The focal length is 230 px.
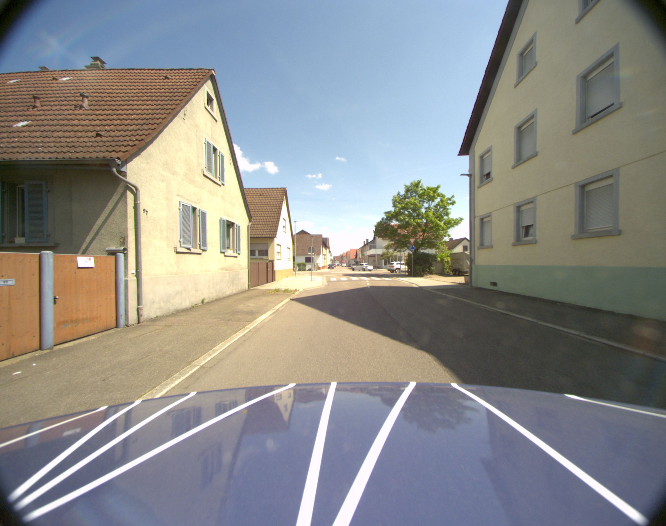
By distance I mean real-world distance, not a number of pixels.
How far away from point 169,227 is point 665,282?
12.7 m

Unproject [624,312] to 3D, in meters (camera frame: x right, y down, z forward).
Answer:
(7.56, 1.21, 6.10)

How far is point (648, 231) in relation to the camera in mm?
5606

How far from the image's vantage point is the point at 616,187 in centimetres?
629

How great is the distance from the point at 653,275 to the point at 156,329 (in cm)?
1213

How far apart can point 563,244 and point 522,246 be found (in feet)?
5.91

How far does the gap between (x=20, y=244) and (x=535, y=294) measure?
1556 centimetres

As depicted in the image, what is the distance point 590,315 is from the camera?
264 inches

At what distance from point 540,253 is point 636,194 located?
10.6 ft

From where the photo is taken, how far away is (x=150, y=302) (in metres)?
6.27

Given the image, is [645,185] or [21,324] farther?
[645,185]

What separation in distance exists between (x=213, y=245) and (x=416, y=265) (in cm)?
2064

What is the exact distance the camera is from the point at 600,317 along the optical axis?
6.48 metres

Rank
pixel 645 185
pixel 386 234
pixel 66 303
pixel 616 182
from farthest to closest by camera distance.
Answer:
pixel 386 234
pixel 616 182
pixel 645 185
pixel 66 303

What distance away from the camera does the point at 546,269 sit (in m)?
8.53

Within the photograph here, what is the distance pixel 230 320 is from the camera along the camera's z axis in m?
6.96

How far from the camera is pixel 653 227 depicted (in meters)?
5.52

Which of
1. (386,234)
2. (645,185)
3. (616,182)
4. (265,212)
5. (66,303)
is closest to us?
(66,303)

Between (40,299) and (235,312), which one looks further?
(235,312)

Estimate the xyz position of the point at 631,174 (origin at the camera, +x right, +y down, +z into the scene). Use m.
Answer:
(7.57, -2.31, 5.96)

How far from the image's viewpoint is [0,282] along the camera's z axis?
3.58 m

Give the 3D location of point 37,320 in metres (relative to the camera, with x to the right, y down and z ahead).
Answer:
(-5.04, 0.93, 3.97)

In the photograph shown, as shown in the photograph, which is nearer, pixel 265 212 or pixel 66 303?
pixel 66 303
